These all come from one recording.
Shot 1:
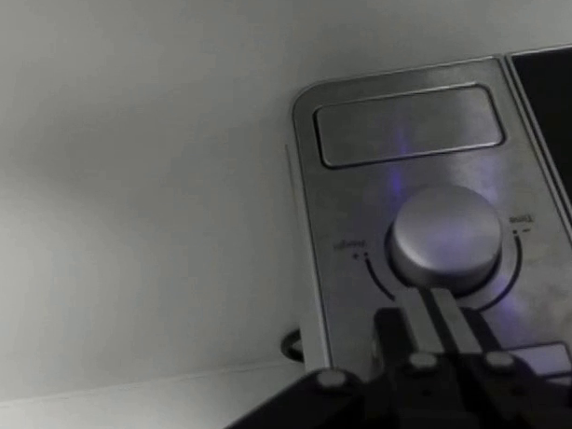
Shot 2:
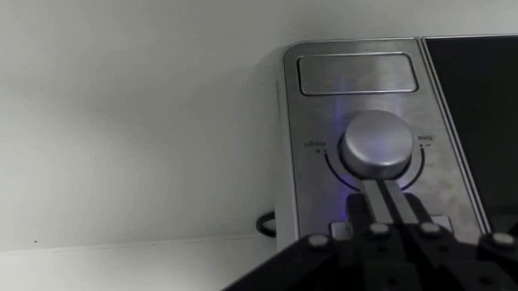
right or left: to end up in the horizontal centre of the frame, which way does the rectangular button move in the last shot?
left

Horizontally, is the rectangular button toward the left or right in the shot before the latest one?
right

